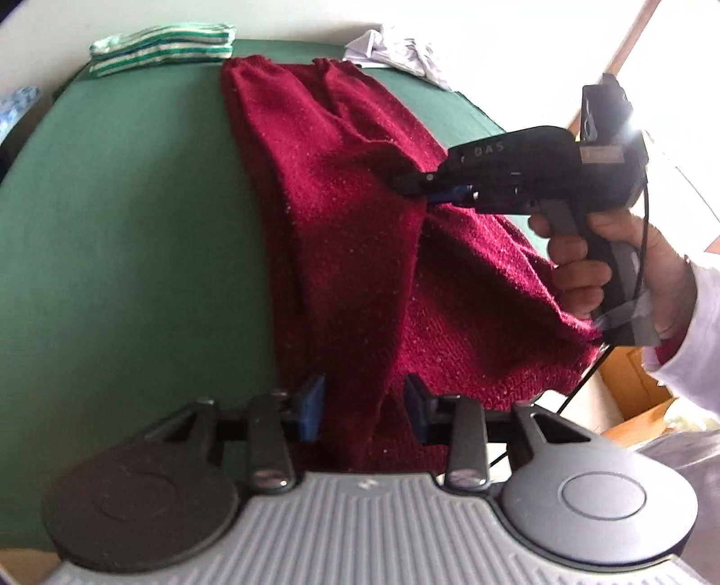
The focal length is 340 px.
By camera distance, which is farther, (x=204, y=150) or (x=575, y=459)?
(x=204, y=150)

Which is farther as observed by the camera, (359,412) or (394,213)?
(394,213)

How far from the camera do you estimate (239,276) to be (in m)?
0.195

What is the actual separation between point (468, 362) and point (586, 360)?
11.7cm

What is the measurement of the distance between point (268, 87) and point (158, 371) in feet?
1.116

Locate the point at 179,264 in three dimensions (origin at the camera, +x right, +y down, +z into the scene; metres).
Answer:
(-0.117, -0.028, 0.186)

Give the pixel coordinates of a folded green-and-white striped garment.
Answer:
(166, 47)

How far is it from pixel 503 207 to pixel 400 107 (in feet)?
0.908

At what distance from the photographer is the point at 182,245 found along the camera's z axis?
0.637ft

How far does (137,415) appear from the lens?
132 millimetres

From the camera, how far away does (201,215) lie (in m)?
0.213

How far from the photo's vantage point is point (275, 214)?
0.719ft

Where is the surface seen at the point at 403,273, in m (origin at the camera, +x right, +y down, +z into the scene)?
(0.021, -0.020, 0.191)

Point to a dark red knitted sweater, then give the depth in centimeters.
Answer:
(342,216), 21.2 centimeters

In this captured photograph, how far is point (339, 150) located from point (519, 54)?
100.7cm

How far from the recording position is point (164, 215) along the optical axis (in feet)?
0.665

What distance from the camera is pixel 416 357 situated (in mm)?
199

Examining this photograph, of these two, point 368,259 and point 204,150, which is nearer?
point 368,259

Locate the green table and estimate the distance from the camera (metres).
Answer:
[126,234], 0.184 metres

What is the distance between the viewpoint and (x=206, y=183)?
232 millimetres
